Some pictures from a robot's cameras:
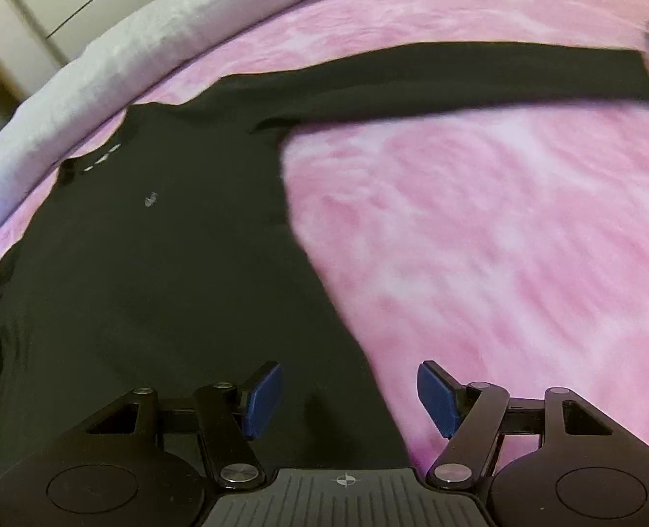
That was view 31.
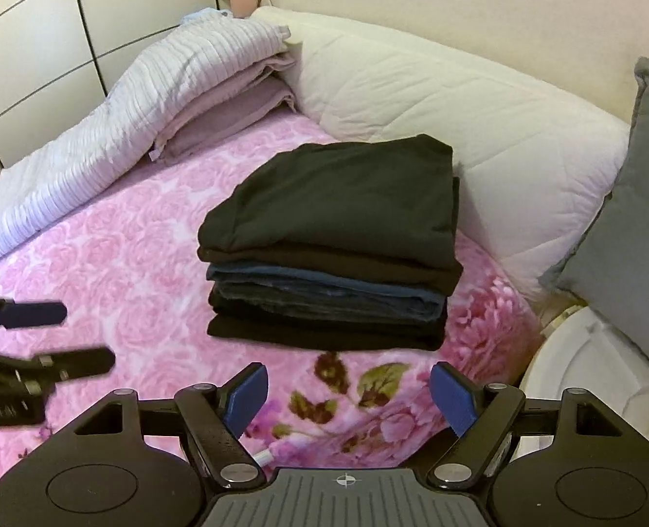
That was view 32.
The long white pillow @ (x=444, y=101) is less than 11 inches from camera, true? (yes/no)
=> No
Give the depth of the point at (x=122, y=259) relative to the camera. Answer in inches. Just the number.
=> 26.8
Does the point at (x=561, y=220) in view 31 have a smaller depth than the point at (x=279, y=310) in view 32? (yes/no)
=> Yes
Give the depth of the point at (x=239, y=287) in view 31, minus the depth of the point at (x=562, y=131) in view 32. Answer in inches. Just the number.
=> -7.6
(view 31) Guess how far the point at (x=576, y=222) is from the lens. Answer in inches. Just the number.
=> 6.9
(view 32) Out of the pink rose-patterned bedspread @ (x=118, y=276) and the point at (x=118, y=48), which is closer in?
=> pink rose-patterned bedspread @ (x=118, y=276)
